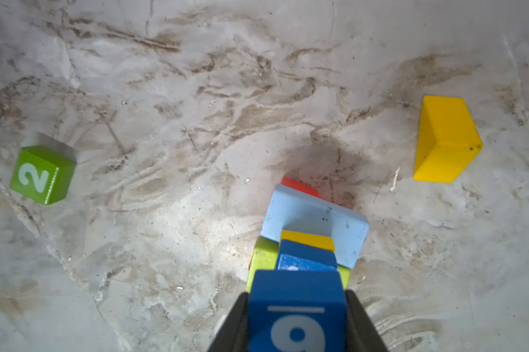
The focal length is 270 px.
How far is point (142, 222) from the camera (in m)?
0.206
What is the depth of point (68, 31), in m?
0.188
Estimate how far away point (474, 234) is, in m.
0.204
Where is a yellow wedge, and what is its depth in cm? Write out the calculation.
Position in the image: (445, 139)
Endpoints: (445, 182), (454, 98)
Span in pixels = sqrt((454 - 445)^2 + (182 - 98)^2) = 84 px
Real span: about 5.7 cm
Depth = focal length * real span / span in pixels = 270 * 5.7 / 84 = 18.3 cm
